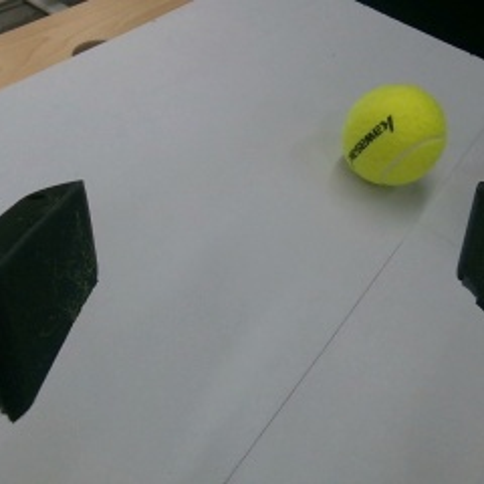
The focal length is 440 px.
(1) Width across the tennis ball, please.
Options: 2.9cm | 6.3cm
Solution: 6.3cm
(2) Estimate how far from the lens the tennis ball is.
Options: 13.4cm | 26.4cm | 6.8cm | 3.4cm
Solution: 26.4cm
